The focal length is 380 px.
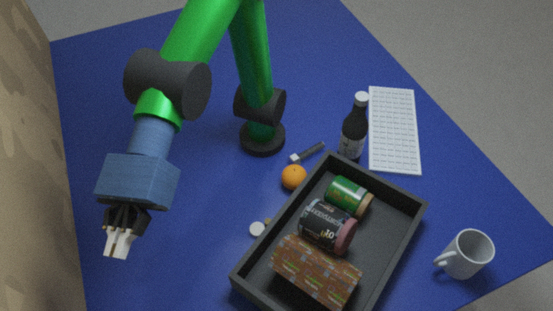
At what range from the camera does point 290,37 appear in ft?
4.27

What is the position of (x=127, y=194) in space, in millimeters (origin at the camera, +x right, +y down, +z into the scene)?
(-200, 53, 513)

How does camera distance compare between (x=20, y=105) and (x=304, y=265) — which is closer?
(x=304, y=265)

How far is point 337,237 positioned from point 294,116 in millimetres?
443

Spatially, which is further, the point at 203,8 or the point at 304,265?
the point at 304,265

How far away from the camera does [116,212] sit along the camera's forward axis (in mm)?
549

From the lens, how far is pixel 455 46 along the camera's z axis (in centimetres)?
221.2

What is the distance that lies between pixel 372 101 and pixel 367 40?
0.969 ft

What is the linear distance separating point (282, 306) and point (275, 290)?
0.04 m

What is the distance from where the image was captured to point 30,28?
1.14m

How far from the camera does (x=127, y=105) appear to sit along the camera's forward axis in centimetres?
112.7

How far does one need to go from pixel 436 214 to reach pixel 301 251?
37.3cm

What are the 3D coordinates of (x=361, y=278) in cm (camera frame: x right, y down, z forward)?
(18.2, 26.3, 81.8)

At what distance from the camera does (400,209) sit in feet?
2.96

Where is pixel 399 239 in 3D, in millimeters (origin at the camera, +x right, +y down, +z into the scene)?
(279, 191, 867)

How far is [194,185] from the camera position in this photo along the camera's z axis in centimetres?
96.3

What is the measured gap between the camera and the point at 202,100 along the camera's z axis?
0.62 meters

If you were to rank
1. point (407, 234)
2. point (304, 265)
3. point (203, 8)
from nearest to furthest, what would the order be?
point (203, 8) < point (304, 265) < point (407, 234)

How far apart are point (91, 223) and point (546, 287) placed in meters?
1.55

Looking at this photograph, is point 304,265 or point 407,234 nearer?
point 304,265

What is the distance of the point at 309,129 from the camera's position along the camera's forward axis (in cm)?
106.3

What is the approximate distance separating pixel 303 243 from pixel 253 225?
14.9 cm

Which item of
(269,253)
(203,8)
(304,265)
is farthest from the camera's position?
(269,253)
